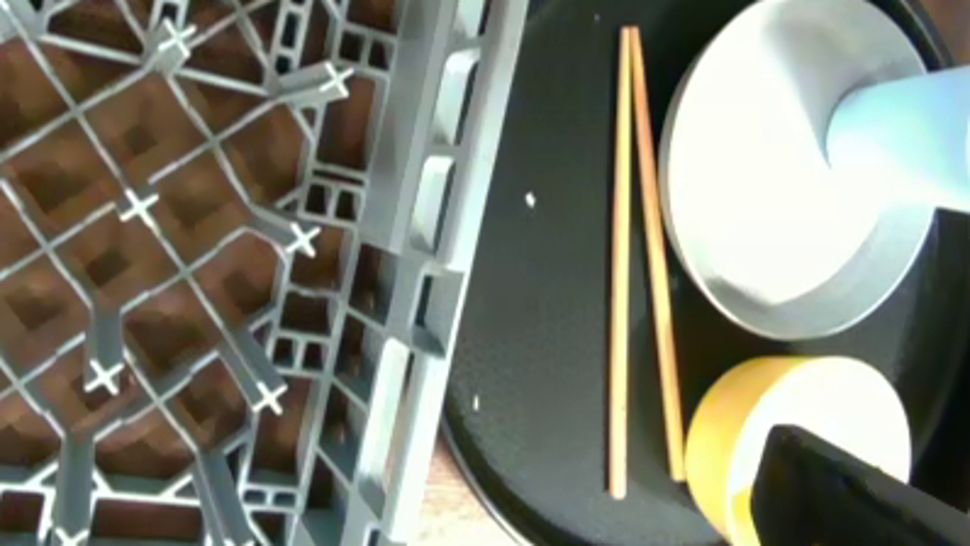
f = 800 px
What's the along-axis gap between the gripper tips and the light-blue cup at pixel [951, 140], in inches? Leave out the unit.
10.6
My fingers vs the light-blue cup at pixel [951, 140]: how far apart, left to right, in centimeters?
right: 27.1
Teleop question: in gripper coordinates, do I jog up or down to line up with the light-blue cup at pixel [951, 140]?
down
